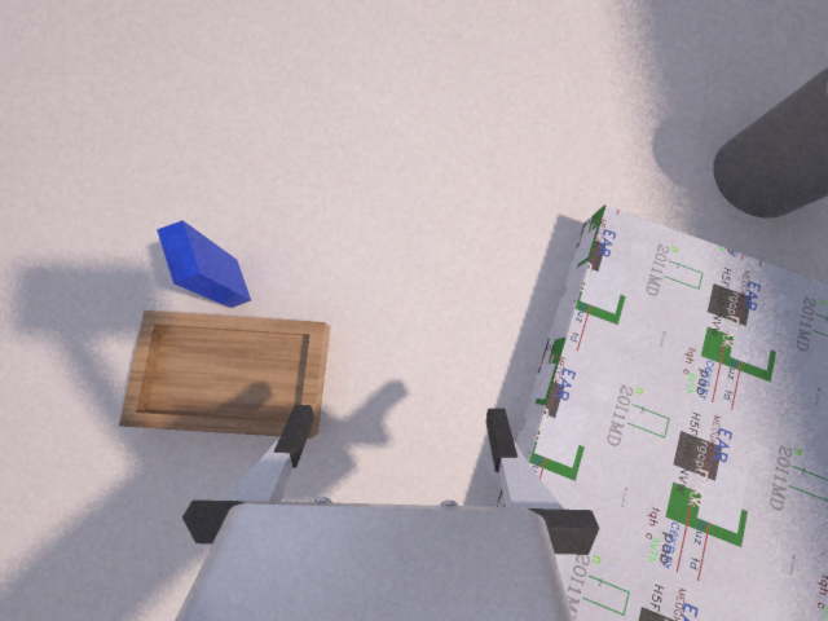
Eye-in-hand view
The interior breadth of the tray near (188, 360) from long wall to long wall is 0.04 m.
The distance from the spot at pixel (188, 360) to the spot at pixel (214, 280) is 0.06 m.
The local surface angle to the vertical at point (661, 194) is 90°.
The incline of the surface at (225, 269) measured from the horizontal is 90°.
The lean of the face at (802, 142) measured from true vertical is 0°.
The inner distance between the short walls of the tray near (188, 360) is 0.08 m.
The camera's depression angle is 79°.
